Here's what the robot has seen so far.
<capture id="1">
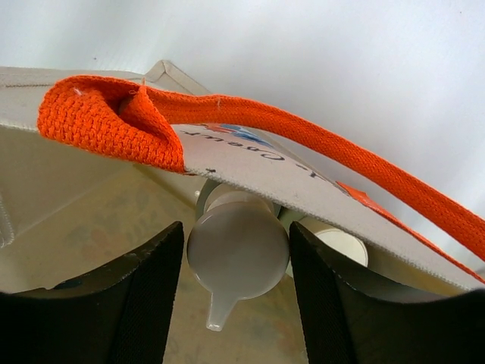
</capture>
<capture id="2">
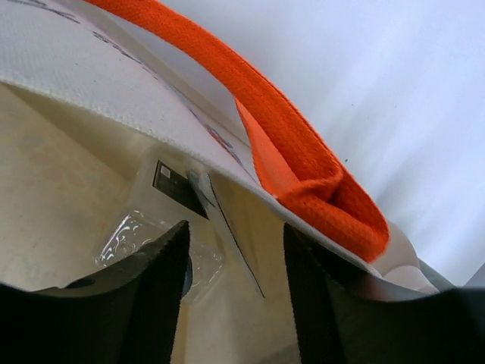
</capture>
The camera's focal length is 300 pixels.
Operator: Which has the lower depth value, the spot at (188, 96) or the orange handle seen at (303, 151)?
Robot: The orange handle seen at (303, 151)
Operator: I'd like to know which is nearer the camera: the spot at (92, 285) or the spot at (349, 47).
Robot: The spot at (92, 285)
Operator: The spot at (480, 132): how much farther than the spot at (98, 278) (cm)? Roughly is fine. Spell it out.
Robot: Thirty-one centimetres
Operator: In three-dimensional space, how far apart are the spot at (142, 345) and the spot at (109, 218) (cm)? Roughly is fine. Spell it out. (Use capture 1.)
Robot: Eighteen centimetres
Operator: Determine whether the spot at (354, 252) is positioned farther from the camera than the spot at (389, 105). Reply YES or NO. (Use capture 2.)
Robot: NO
